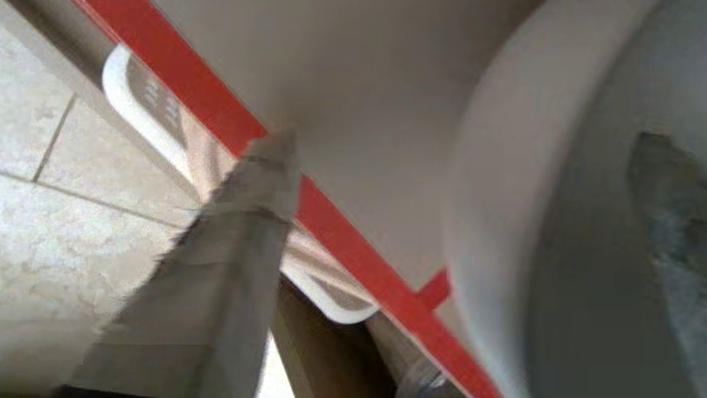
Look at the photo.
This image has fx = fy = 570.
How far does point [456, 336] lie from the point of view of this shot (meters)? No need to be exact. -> It's 0.18 meters away.
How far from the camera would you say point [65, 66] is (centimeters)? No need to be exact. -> Approximately 46 centimeters.
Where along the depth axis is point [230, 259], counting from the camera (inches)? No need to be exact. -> 3 inches or so.
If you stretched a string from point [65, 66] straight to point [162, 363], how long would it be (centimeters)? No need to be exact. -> Estimated: 45 centimeters.
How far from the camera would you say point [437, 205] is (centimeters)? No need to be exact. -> I'd say 15 centimeters.
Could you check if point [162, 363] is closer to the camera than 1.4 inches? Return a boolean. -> False
